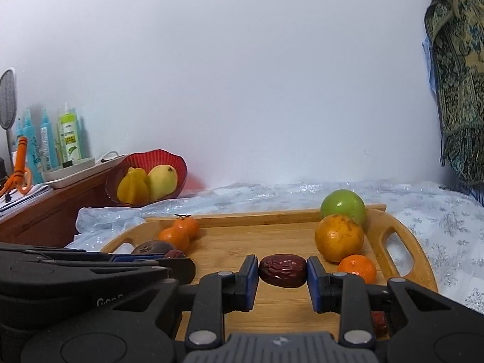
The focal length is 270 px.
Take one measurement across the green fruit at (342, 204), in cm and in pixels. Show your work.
Real size ≈ 5.5 cm
Edges: (323, 200), (366, 211)
Apparent size = √((366 − 323)² + (211 − 200)²) = 44 px
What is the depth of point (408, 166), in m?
0.682
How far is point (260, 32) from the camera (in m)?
0.600
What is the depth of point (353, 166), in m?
0.695
